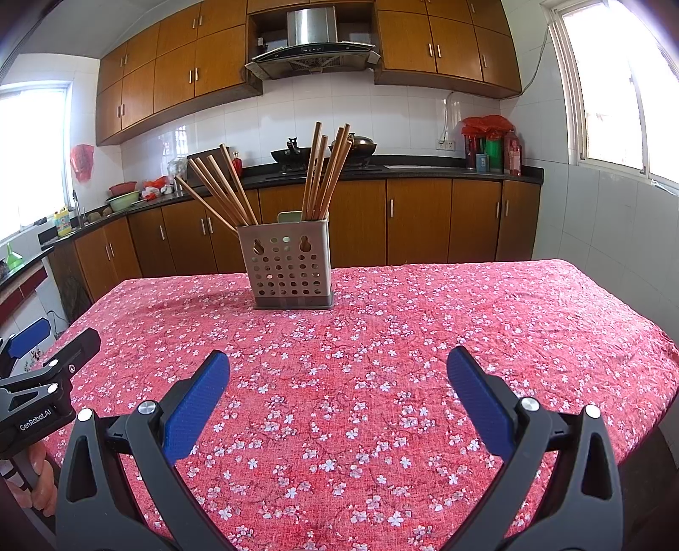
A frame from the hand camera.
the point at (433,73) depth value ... 51 inches
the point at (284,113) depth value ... 68 inches
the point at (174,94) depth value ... 51 inches
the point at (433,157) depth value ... 73 inches
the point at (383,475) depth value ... 7 inches
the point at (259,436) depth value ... 8 inches
